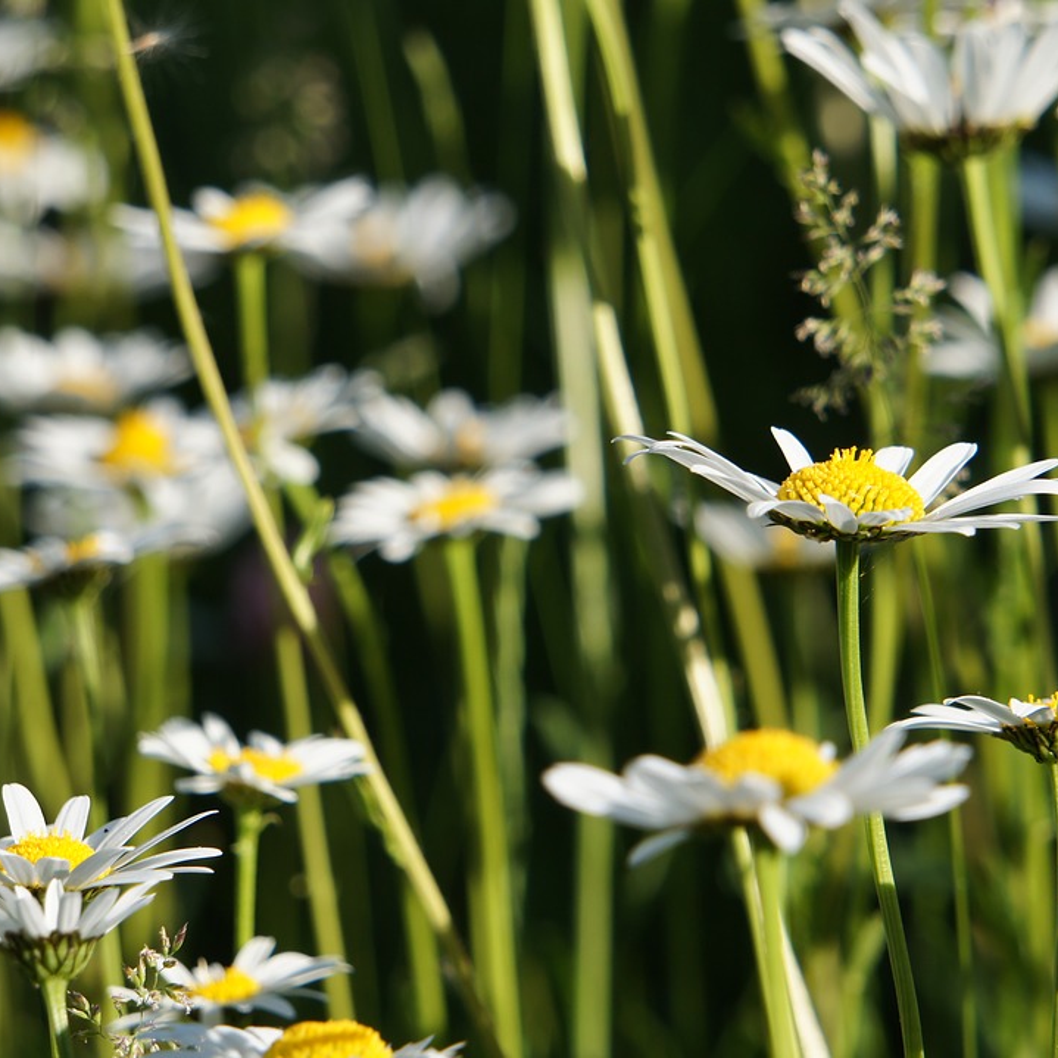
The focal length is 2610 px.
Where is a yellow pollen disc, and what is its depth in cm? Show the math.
Location: (854, 484)
Edges: (789, 476), (924, 501)
Size in pixels = √((924 - 789)² + (501 - 476)²) = 137 px
True size ≈ 1.5 cm
Distance from the camera = focal length × true size / size in pixels = 2610 × 1.5 / 137 = 28.6 cm
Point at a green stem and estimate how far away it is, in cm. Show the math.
Location: (876, 820)
Edges: (838, 540), (913, 1057)
Size in pixels = √((913 - 838)² + (1057 - 540)²) = 522 px
True size ≈ 5.3 cm
Distance from the camera = focal length × true size / size in pixels = 2610 × 5.3 / 522 = 26.5 cm
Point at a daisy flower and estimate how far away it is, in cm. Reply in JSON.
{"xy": [867, 487], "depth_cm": 27.8}
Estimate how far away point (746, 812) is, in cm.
23.6
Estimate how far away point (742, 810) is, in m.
0.236
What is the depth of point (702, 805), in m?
0.236
